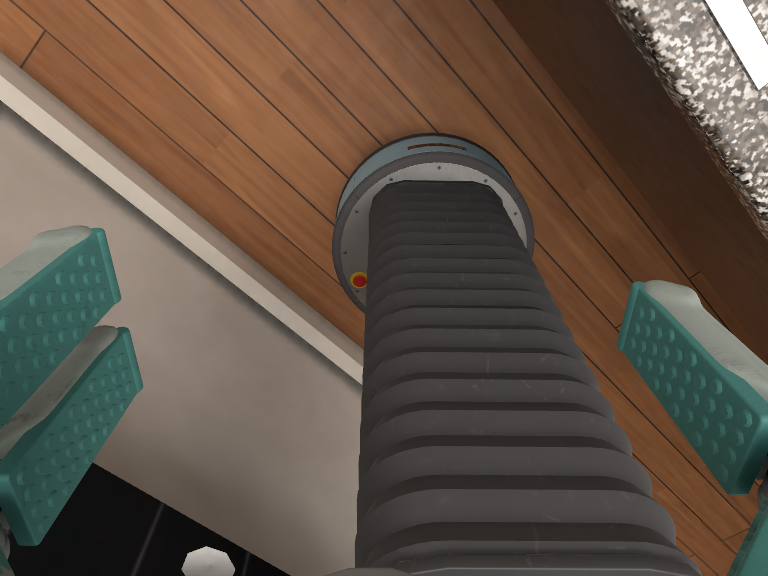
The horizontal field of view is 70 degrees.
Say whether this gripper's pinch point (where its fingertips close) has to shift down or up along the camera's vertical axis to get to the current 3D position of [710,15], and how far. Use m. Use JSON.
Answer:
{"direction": "up", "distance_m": 0.235}

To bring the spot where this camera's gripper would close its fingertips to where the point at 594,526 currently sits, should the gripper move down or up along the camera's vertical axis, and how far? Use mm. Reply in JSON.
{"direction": "down", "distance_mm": 203}

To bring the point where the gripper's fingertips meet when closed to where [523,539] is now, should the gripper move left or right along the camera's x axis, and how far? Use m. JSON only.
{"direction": "right", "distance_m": 0.119}

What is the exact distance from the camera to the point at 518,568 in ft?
1.414

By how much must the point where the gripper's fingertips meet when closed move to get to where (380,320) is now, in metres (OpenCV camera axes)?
(-0.003, 0.042, 0.663)

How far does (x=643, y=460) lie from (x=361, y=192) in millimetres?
1562

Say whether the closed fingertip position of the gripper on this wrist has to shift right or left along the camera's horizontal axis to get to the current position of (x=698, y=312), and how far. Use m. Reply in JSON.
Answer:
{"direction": "right", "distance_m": 0.069}

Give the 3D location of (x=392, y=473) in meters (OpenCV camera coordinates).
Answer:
(0.008, 0.184, 0.540)

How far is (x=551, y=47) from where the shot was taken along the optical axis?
1014mm

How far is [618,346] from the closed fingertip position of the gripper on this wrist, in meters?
0.061

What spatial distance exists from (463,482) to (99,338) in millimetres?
444

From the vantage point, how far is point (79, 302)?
11.2 cm

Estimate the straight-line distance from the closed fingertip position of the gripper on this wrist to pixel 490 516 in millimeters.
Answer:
415

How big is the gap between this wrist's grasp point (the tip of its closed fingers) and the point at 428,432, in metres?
0.468

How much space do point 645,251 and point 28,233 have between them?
1601 millimetres

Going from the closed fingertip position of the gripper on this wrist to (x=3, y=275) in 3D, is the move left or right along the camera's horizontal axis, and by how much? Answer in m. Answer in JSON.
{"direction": "left", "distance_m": 0.067}

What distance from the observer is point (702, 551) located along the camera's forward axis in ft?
7.633

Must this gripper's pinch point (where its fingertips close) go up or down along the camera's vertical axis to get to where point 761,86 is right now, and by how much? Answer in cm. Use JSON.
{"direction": "up", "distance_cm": 18.5}

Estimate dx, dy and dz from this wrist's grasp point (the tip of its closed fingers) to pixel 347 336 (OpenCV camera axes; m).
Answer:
(-0.116, 0.151, 1.631)

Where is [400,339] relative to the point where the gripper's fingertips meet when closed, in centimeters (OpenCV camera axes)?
(2.4, 6.2, 58.9)
